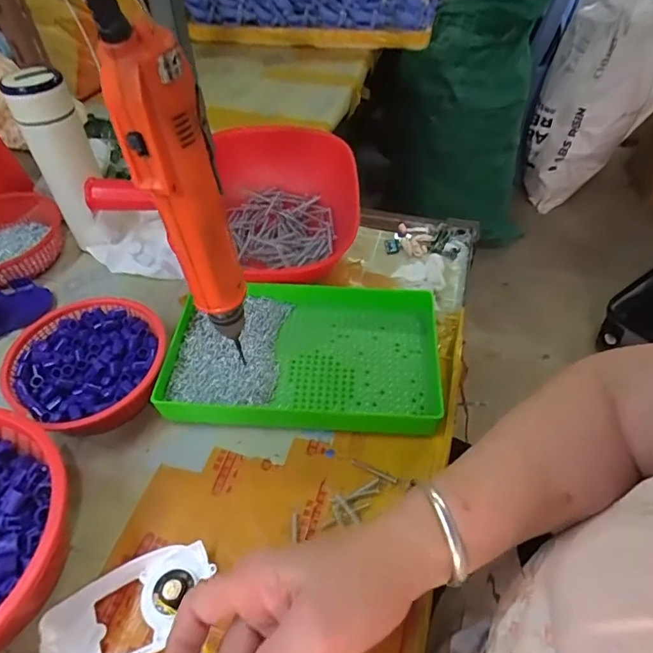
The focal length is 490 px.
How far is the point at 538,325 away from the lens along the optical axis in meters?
1.45

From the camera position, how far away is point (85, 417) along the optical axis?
1.284 ft

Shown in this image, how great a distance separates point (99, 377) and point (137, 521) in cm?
12.6

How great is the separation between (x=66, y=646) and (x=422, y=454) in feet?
0.93

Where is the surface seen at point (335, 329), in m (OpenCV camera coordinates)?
(0.009, 0.003, 0.495)

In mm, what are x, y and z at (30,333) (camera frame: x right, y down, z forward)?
(-270, 6, 447)

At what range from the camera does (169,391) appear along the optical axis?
1.407ft

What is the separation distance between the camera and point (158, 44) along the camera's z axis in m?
0.20

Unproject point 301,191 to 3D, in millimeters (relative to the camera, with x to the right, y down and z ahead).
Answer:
(-30, -168, 608)

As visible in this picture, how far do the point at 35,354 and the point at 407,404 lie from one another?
335 mm

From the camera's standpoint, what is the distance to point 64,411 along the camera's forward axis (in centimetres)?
39.7

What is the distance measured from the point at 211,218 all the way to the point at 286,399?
0.21 metres

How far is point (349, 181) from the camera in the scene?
53.9 centimetres

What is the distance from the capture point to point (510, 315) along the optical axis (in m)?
1.45

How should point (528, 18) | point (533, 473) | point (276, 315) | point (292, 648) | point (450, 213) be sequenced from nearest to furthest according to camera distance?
point (292, 648)
point (533, 473)
point (276, 315)
point (528, 18)
point (450, 213)

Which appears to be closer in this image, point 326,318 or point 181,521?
point 181,521

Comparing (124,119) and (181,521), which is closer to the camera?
(124,119)

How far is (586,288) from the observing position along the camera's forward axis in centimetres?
147.1

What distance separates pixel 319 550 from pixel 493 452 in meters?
0.14

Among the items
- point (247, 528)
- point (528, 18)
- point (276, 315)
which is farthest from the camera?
point (528, 18)

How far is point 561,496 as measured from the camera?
1.030 feet

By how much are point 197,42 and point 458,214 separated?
0.83 meters

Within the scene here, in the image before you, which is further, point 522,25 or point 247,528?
point 522,25
